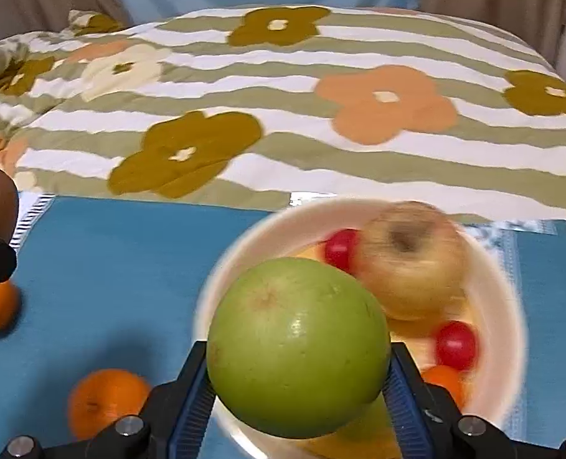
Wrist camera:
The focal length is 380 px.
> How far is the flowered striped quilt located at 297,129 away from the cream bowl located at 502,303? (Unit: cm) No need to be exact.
Looks like 53 centimeters.
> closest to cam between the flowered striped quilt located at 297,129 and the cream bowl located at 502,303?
It's the cream bowl.
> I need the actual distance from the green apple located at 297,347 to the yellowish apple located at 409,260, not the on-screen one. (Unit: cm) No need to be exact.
roughly 13 centimeters
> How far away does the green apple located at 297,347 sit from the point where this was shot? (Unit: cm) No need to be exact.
Roughly 8 centimeters from the viewpoint.
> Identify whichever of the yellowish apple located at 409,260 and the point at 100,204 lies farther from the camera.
The farther one is the point at 100,204.
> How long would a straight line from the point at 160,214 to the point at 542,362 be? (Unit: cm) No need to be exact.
Estimated: 33 centimeters.
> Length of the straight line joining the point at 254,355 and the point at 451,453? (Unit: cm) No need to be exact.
Just about 5 centimeters.
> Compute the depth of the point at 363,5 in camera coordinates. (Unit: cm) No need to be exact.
Its depth is about 127 centimeters.
